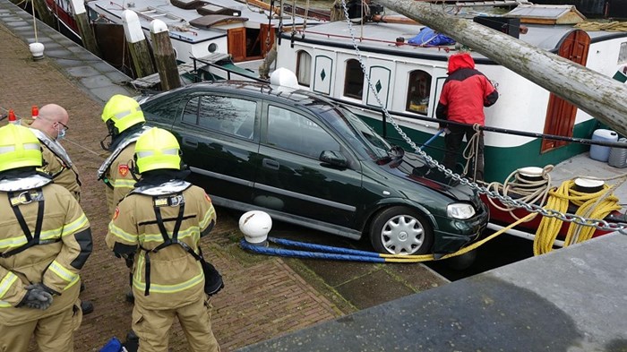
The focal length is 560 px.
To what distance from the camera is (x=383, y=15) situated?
429 inches

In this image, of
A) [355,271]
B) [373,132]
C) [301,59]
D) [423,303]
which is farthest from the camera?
[301,59]

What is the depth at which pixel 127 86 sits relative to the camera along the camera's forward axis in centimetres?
1291

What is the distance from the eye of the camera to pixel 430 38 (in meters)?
8.30

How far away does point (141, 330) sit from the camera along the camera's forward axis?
369cm

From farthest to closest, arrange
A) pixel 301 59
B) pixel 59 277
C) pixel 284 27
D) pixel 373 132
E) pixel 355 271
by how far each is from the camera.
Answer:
pixel 284 27 → pixel 301 59 → pixel 373 132 → pixel 355 271 → pixel 59 277

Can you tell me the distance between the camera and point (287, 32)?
32.6ft

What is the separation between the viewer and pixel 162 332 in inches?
145

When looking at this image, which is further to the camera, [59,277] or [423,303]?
[59,277]

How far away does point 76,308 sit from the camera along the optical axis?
392 cm

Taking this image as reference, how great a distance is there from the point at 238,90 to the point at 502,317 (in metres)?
4.83

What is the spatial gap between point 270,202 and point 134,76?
1033cm

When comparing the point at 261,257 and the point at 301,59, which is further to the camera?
the point at 301,59

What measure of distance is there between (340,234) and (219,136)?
6.03 feet

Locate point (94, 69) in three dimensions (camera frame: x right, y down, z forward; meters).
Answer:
(-5.55, -2.70, 14.23)

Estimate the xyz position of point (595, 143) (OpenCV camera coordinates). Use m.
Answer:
(3.08, -0.35, 6.14)

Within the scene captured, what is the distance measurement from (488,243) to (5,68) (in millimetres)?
12203

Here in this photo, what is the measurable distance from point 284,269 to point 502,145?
11.7ft

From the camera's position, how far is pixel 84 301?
5.05 m

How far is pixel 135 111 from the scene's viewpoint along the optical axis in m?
4.89

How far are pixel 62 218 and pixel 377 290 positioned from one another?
3.17 metres

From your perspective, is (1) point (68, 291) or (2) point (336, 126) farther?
(2) point (336, 126)

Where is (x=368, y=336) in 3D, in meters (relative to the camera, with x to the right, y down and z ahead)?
(0.24, 0.70, 2.44)
